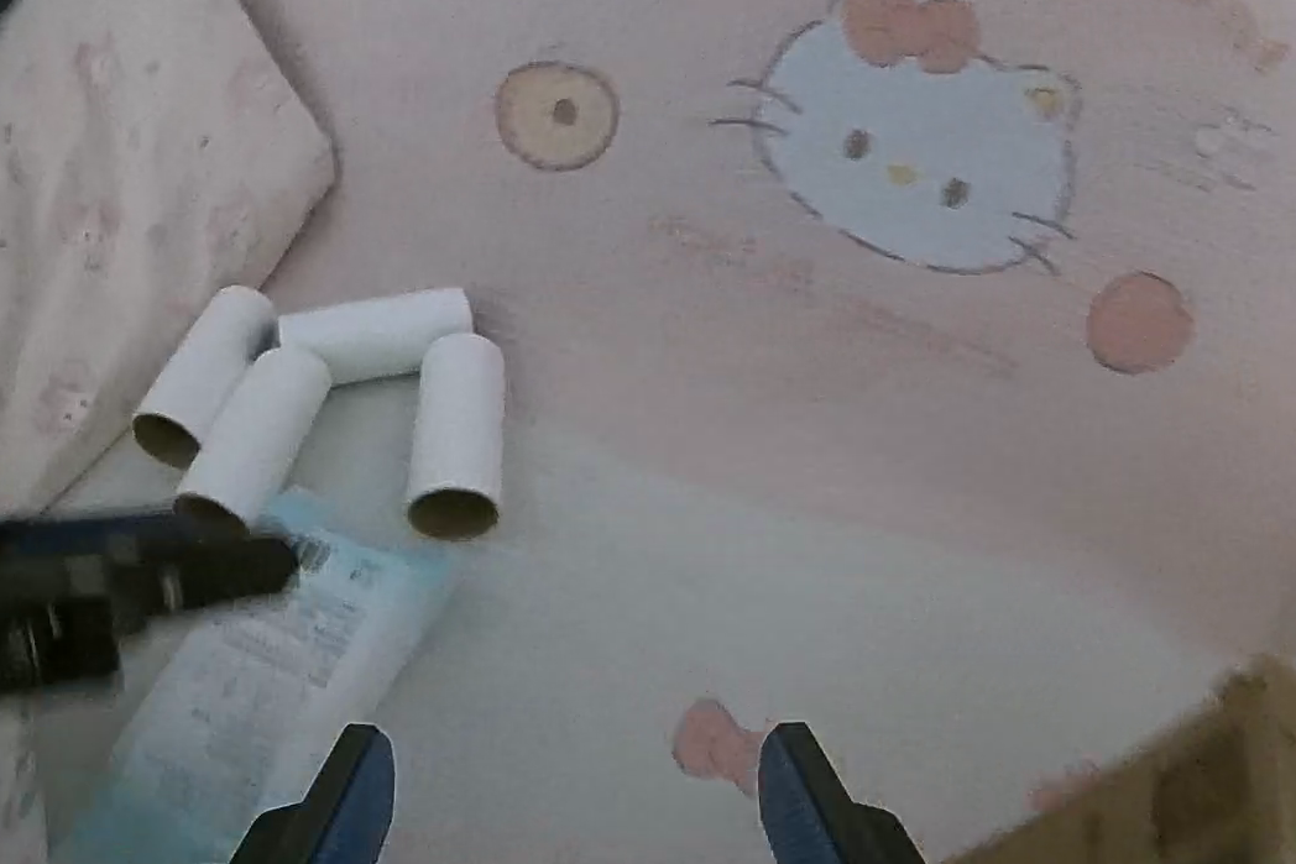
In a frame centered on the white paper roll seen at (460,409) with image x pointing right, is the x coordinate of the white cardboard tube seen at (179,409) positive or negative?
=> negative
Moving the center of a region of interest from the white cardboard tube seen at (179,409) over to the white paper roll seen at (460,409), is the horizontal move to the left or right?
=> right
